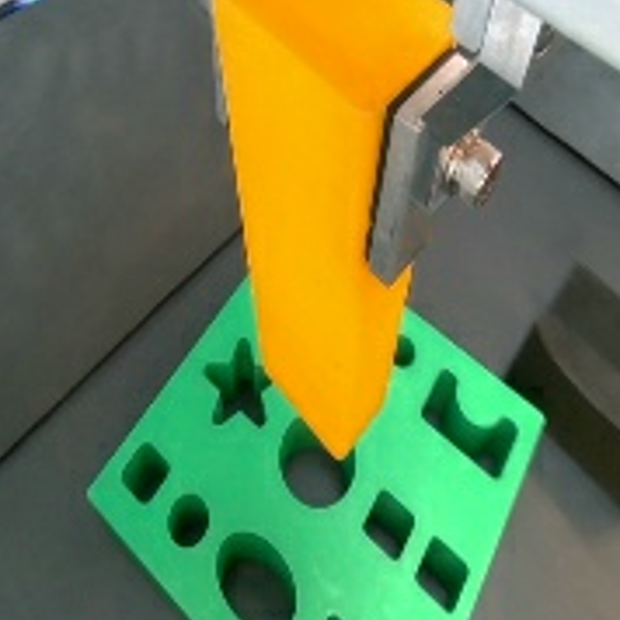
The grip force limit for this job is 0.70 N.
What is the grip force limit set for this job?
The grip force limit is 0.70 N.
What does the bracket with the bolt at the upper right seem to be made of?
It seems to be made of metal.
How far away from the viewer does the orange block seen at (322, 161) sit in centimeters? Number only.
13.0
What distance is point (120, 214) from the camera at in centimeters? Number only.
44.7
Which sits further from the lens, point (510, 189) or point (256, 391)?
point (510, 189)
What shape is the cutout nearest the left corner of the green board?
It is a square with rounded corners.
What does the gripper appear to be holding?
An orange piece with a pointed end
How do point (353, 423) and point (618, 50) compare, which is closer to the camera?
point (618, 50)
